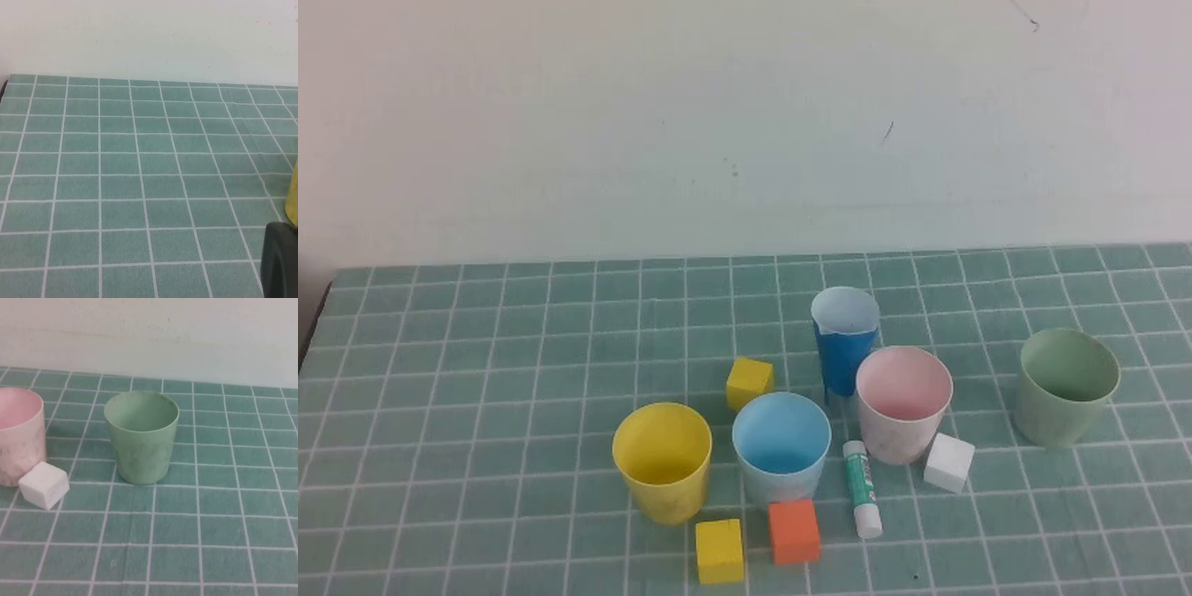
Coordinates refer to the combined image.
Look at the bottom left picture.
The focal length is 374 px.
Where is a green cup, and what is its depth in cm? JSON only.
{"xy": [142, 444], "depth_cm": 37.8}
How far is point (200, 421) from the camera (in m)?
0.550
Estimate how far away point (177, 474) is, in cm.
45.8
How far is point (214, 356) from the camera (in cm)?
61.6
